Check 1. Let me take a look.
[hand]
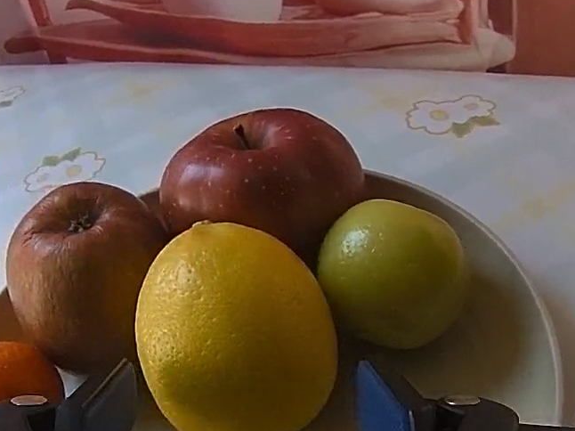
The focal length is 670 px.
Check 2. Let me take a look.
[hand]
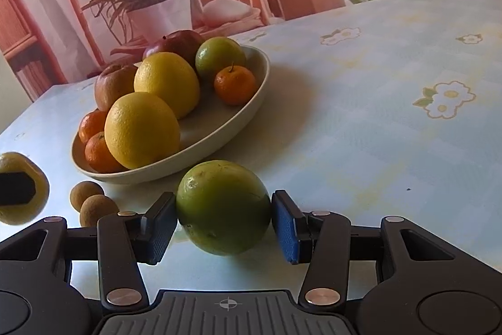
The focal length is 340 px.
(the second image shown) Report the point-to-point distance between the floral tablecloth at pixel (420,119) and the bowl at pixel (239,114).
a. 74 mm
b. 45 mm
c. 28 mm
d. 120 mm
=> d
